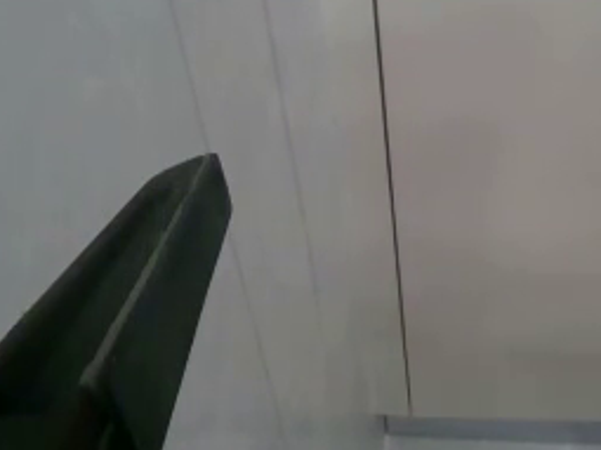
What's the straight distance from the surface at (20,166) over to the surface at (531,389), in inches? ~22.0 inches.
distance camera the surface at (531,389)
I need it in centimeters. ~64.9 centimeters.
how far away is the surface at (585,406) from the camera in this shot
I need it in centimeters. ~65.2 centimeters.
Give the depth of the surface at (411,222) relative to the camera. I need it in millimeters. ~546 millimeters.
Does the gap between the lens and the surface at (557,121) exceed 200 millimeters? Yes.
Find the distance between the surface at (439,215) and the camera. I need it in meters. ~0.538 meters.
